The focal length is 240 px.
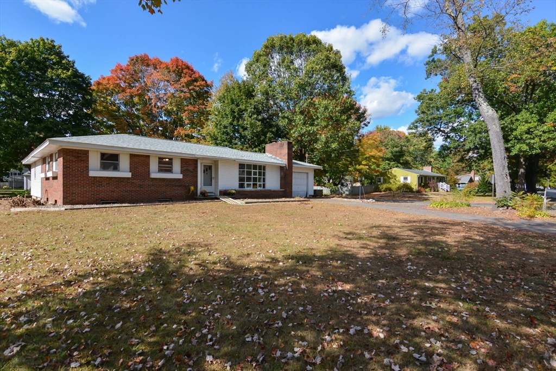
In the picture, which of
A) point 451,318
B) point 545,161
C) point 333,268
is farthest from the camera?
point 545,161

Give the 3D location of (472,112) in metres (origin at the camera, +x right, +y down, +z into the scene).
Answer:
(17.60, -6.65, 22.05)

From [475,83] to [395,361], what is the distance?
1802 centimetres

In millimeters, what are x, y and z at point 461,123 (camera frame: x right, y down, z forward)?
(16674, -5632, 22125)

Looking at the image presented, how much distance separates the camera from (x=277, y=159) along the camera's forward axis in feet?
71.7

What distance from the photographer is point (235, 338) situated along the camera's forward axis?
2645mm

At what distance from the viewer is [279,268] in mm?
4594

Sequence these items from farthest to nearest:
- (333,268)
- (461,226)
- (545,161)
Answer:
(545,161), (461,226), (333,268)

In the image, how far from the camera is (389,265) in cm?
484

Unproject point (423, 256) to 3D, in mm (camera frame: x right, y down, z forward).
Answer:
(3237, 1579, 5398)

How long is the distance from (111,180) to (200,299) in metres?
12.2

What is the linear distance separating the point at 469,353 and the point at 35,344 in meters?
4.41

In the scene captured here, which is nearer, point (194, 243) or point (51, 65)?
point (194, 243)

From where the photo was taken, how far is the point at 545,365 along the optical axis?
2.26m

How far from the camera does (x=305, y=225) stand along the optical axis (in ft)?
28.2

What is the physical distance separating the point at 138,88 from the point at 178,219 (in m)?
25.6

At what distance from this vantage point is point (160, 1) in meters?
3.77

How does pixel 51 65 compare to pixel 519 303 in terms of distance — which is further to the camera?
pixel 51 65

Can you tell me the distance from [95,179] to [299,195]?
16.3m

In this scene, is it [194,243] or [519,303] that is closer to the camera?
[519,303]

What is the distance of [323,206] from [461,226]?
720 centimetres

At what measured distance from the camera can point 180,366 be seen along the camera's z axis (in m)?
2.23

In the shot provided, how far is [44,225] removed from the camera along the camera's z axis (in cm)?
764
